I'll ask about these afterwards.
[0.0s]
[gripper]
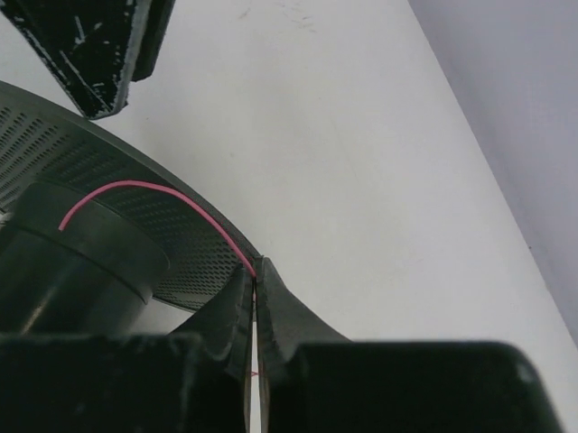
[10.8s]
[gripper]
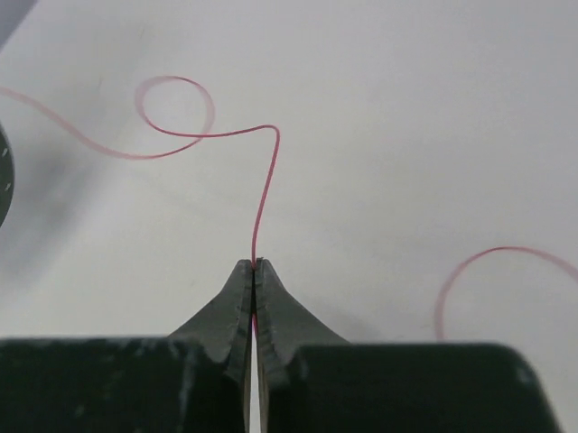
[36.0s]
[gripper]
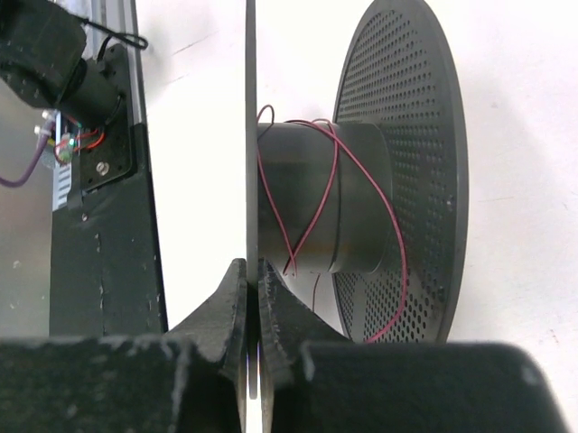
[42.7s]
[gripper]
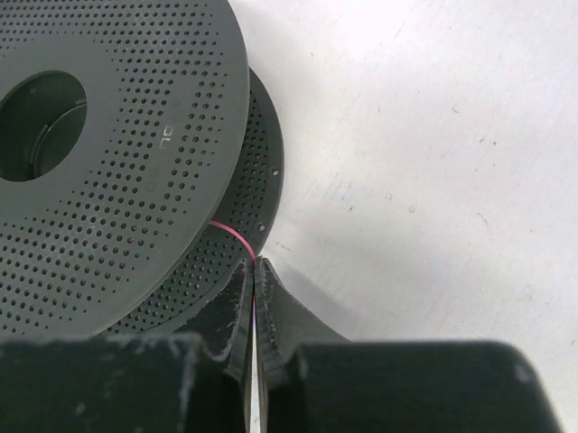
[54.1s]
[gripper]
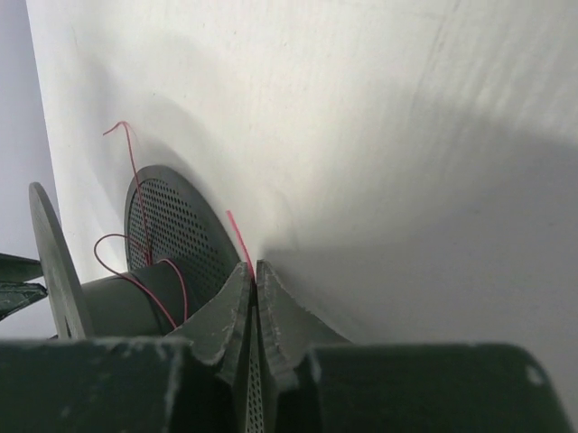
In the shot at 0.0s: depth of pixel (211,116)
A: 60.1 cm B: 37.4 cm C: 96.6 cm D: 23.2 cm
B
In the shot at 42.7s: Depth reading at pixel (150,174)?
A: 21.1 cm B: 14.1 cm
B
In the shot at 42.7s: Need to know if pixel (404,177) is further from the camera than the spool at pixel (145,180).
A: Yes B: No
A
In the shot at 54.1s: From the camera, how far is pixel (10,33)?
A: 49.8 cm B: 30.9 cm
A
